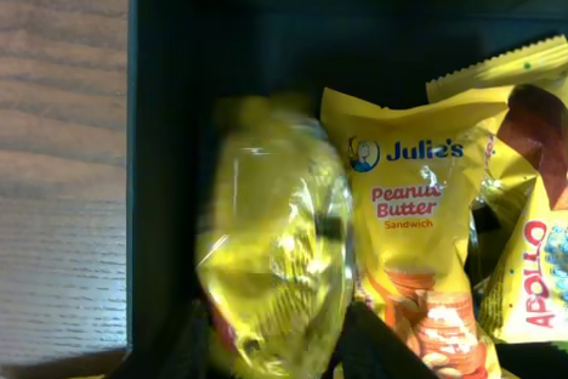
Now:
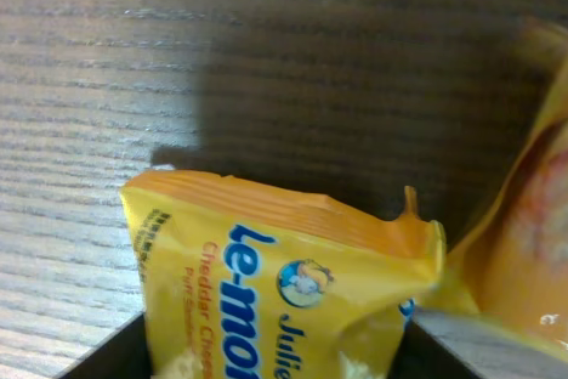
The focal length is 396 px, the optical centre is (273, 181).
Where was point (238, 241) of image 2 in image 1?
out of view
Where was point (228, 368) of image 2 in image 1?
out of view
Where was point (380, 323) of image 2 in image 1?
moved
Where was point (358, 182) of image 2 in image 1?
out of view
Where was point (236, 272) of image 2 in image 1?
out of view
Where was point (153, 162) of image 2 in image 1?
out of view
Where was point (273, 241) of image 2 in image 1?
out of view
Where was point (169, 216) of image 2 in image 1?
out of view
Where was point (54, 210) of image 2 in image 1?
out of view
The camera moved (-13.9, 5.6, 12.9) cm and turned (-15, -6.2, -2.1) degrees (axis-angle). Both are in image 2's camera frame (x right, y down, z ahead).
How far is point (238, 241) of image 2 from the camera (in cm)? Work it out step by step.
Match in image 1: out of view, so can't triangulate
Estimated depth ≈ 6.3 cm
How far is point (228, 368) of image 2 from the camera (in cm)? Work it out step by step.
Match in image 1: out of view, so can't triangulate
Estimated depth ≈ 6.7 cm
